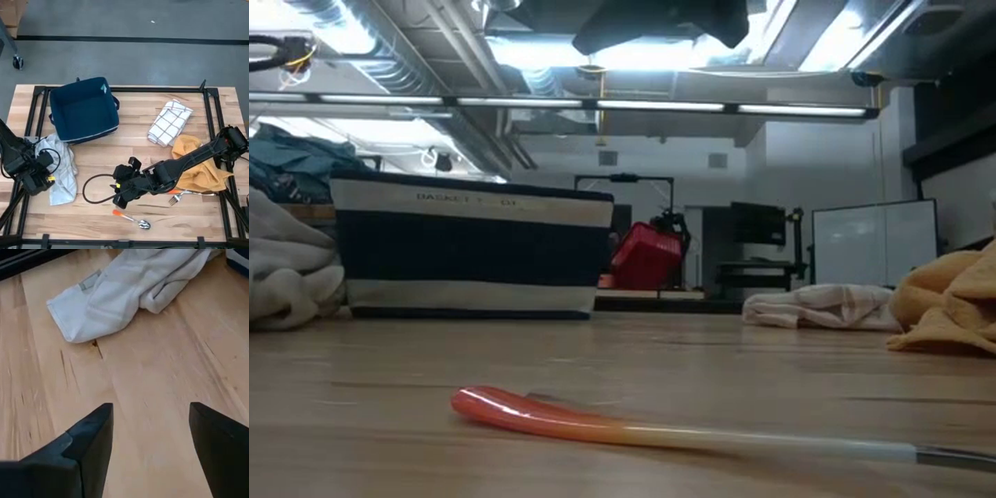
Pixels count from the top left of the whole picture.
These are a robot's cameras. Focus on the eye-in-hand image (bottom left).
Question: Are my finger tips less than 100 millimeters off from the towel at (125,284)?
A. No B. Yes
Answer: A

